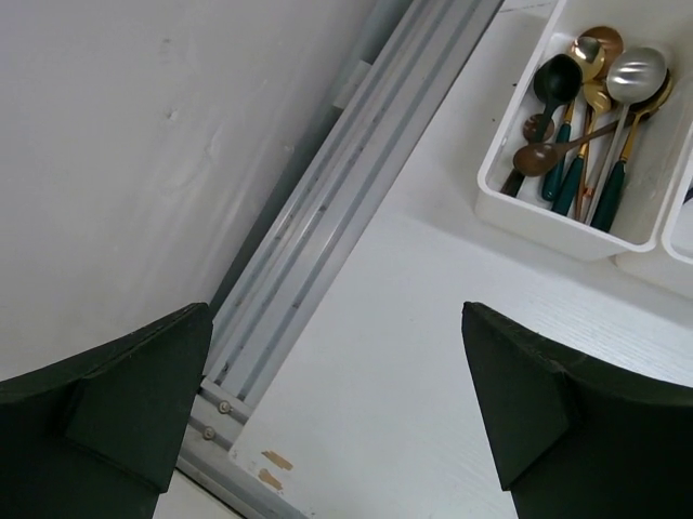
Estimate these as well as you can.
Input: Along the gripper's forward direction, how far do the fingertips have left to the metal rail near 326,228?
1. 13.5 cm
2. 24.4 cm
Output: 2
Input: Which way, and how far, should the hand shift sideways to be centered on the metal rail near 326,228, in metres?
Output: 0.019 m to the left
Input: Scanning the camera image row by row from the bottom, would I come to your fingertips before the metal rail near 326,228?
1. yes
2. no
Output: 1
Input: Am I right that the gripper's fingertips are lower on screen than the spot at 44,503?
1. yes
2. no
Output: 2
